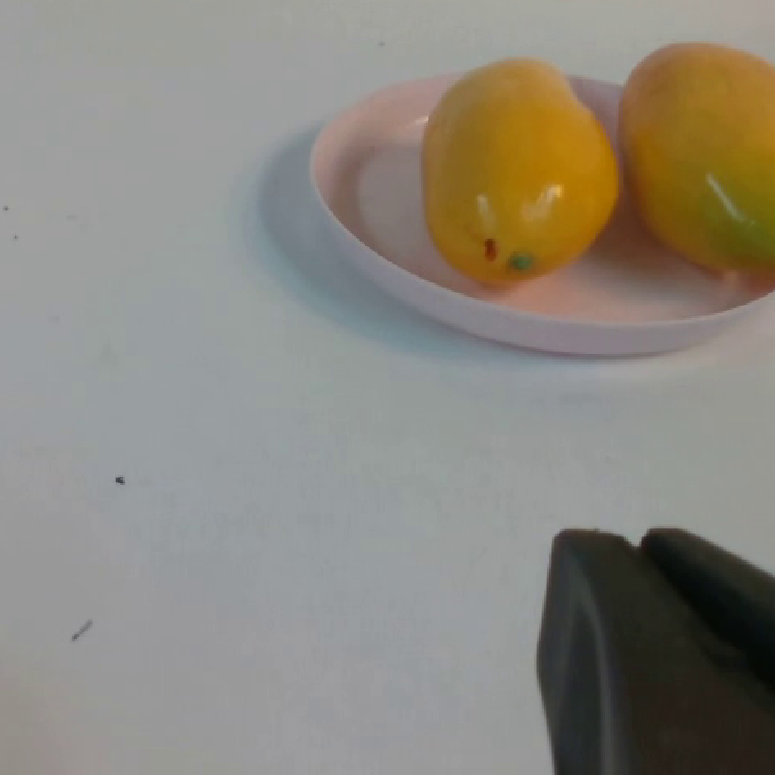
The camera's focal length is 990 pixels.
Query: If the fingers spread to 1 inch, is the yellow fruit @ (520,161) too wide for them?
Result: Yep
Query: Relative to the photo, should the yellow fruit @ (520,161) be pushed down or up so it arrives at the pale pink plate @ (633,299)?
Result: Down
